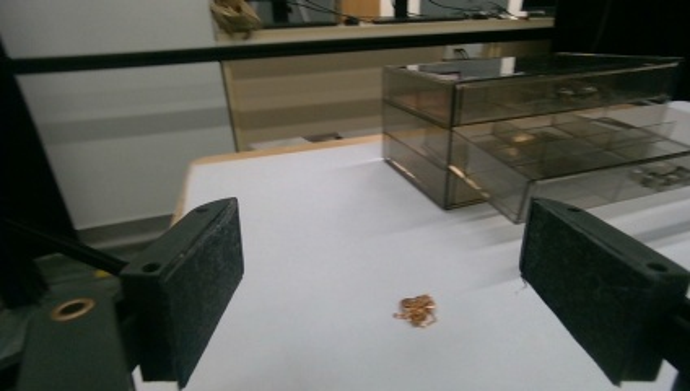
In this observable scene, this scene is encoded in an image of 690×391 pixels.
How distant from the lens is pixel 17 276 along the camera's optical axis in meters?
1.045

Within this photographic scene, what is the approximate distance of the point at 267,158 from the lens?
428 mm

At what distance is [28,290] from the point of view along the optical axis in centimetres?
107.0

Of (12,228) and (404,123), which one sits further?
(12,228)

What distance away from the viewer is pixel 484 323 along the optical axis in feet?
0.611

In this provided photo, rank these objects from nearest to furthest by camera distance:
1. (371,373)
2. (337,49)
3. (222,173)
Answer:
(371,373), (222,173), (337,49)

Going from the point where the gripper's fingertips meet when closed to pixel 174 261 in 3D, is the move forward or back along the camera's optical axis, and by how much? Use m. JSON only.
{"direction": "back", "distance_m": 0.045}

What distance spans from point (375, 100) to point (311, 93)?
0.276 metres

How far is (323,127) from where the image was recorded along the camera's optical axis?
1492 mm

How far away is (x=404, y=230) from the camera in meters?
0.272

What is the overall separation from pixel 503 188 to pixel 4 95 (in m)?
1.370

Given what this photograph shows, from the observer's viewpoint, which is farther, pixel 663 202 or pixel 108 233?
pixel 108 233

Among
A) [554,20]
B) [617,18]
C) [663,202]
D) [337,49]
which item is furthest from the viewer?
[554,20]

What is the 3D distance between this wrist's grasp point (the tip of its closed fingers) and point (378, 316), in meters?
0.100

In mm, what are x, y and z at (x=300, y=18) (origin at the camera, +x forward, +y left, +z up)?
(1934, 248, 972)

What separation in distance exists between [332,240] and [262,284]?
64mm

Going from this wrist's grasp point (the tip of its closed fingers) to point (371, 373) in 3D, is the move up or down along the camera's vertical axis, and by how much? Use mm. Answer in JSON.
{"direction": "down", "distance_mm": 75}

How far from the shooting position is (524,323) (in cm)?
18.5

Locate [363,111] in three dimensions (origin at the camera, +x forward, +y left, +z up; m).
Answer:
(1.514, -0.078, 0.360)

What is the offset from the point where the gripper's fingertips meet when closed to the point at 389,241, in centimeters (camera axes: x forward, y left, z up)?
(14.5, -2.3, -2.6)

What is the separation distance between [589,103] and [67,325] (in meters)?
0.358

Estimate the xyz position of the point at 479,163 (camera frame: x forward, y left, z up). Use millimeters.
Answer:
(249, -94, 23)

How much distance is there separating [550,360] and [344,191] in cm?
21.6

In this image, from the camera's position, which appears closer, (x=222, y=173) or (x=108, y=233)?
(x=222, y=173)

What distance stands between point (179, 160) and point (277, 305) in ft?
4.240

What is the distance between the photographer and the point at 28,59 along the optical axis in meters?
0.883

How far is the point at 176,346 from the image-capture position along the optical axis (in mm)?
67
